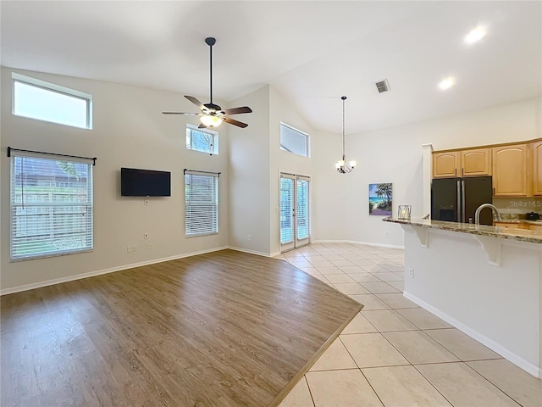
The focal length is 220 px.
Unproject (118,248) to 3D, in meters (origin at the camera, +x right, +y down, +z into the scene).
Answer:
(-3.06, 0.91, 4.39)

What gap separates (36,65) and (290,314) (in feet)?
17.3

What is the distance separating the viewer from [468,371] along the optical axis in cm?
172

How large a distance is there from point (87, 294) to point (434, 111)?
8001 mm

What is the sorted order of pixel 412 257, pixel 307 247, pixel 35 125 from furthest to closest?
pixel 307 247 > pixel 35 125 > pixel 412 257

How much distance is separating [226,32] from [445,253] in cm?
415

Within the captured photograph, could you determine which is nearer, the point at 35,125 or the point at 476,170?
the point at 35,125

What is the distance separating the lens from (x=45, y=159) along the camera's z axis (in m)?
3.65

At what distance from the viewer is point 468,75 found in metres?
4.18

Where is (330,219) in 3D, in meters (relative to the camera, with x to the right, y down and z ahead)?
(1.96, 0.51, 7.21)

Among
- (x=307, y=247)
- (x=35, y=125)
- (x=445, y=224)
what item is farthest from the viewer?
(x=307, y=247)

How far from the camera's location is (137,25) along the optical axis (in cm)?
291

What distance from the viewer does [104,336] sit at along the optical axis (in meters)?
2.26

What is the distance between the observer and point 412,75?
4.29 meters

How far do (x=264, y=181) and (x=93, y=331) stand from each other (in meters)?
4.04

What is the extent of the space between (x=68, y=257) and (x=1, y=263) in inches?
29.2

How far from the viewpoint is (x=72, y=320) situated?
2.58 m

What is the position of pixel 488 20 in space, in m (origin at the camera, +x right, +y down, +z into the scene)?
(3.06, -2.57, 3.09)

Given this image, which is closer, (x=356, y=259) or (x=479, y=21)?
(x=479, y=21)

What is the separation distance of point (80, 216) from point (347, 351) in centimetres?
473

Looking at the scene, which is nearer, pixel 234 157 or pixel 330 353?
pixel 330 353

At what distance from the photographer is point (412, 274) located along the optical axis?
3.02 meters

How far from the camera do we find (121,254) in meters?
4.43
